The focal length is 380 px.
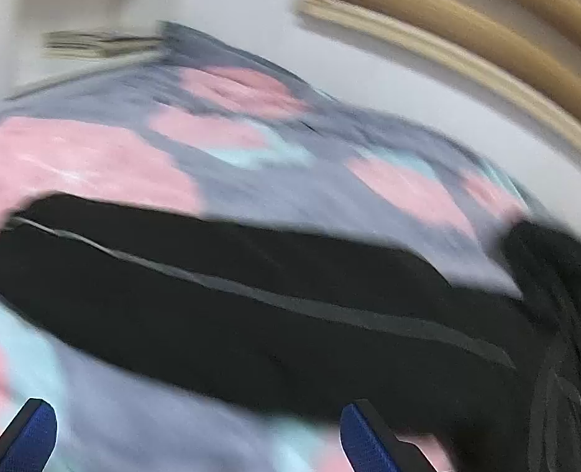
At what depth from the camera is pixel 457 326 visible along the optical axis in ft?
1.039

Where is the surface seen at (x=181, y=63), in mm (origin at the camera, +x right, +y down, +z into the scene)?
(-246, -438, 867)

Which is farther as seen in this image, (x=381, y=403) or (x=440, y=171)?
(x=440, y=171)

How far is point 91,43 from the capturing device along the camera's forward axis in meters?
0.683

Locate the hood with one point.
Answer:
(563, 263)

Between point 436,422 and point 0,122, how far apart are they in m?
0.578

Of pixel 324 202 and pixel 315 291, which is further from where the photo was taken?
pixel 324 202

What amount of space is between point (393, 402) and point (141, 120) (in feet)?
1.700

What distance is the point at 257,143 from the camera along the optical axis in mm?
606

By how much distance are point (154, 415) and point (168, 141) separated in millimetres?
412

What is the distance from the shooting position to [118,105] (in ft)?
1.867

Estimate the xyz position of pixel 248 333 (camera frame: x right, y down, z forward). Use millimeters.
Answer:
(-26, 62, 238)

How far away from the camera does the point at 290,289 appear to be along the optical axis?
0.941ft

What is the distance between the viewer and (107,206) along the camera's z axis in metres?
0.308

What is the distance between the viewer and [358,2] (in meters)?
0.772

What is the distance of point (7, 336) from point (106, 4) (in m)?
1.015

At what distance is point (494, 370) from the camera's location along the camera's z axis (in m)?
0.275

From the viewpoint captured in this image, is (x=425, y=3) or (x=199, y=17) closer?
(x=425, y=3)
